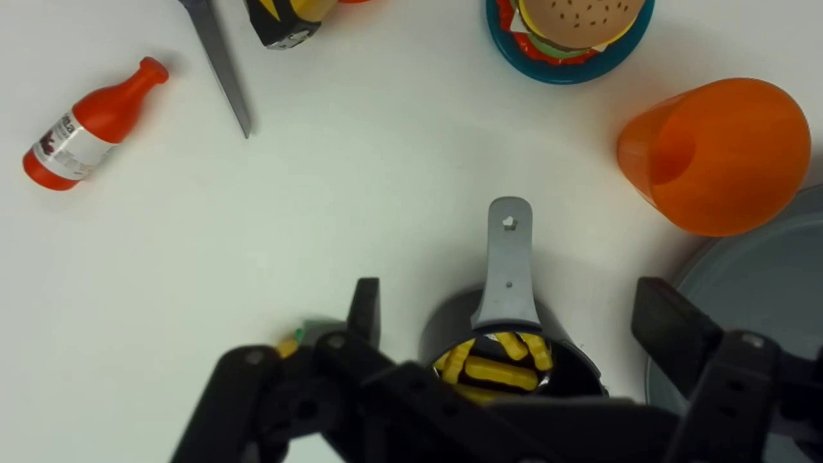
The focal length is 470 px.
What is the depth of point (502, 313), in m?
0.262
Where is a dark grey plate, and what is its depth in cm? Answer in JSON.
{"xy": [750, 278], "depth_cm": 32.3}
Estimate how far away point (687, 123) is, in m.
0.301
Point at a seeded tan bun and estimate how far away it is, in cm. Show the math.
Location: (578, 24)
Endpoints: (525, 25), (630, 25)
Size in pixels = 630 − 525 = 105 px
Physical size ≈ 5.3 cm
Distance = focal length × physical size ÷ size in pixels = 470 × 5.3 ÷ 105 = 23.7 cm
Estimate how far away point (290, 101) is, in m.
0.318
